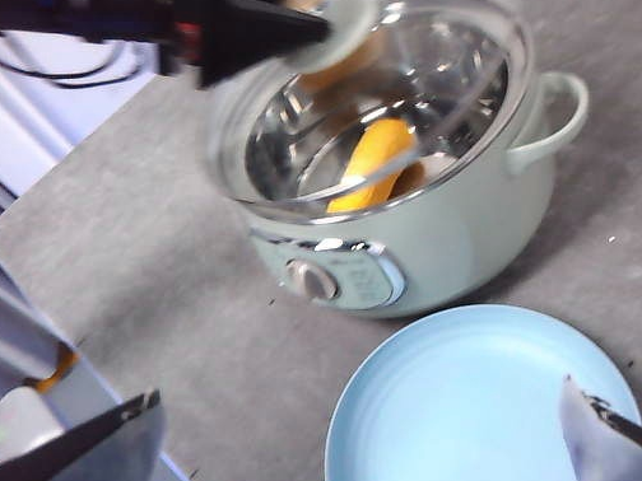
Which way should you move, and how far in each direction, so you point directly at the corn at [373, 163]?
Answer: Right: 0.5 cm / up: 0.5 cm.
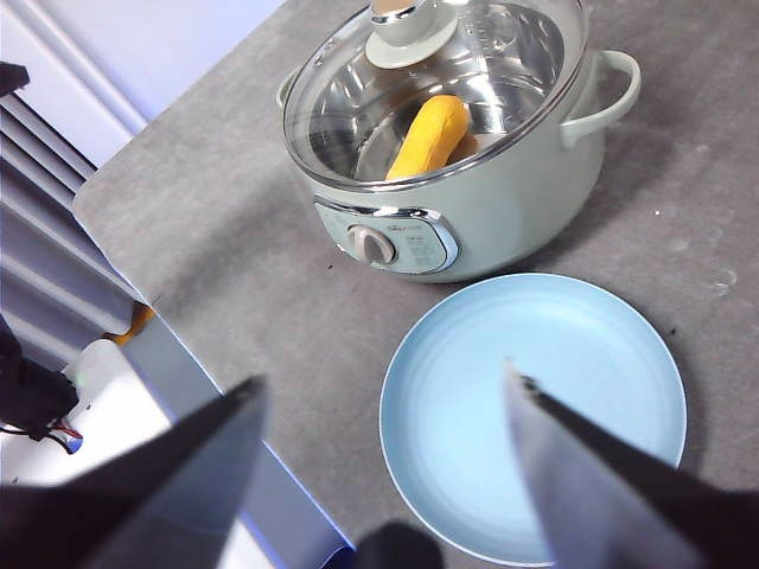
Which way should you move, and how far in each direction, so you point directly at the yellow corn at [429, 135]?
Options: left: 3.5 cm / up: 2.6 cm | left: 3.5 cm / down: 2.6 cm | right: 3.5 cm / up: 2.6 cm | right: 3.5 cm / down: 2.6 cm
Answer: right: 3.5 cm / up: 2.6 cm
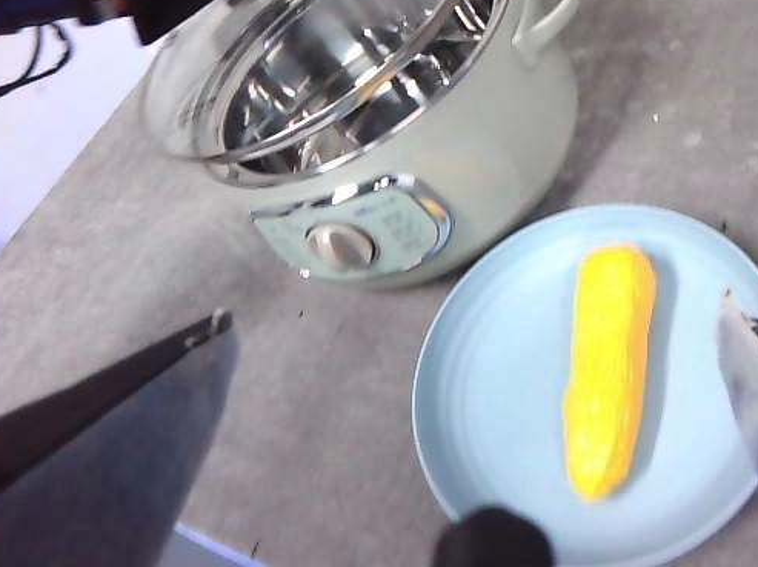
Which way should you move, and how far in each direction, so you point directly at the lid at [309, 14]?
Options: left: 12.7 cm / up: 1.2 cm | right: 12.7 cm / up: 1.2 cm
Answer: left: 12.7 cm / up: 1.2 cm
